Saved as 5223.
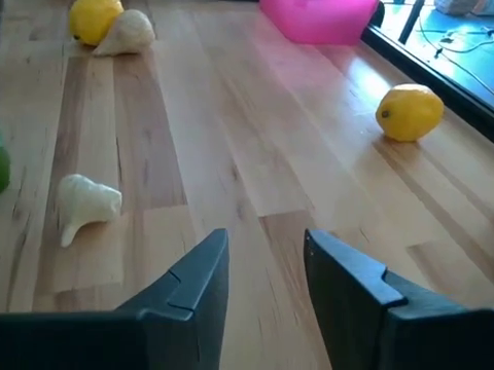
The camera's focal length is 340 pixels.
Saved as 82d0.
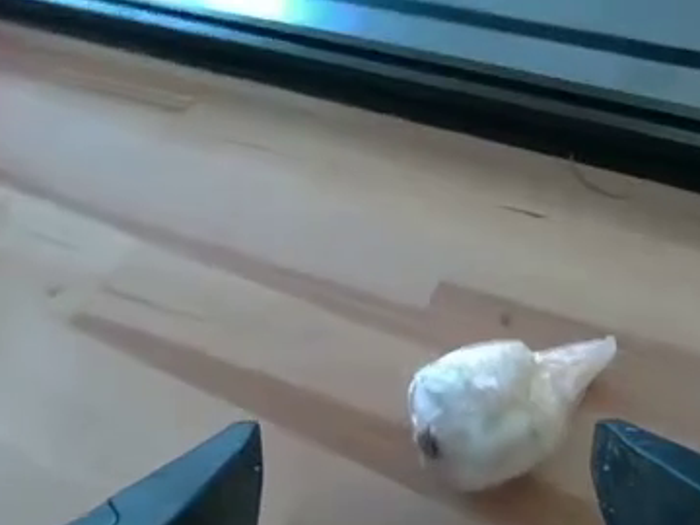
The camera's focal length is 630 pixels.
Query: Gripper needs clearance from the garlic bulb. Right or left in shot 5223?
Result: Right.
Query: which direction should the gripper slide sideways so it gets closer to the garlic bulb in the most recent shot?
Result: Right.
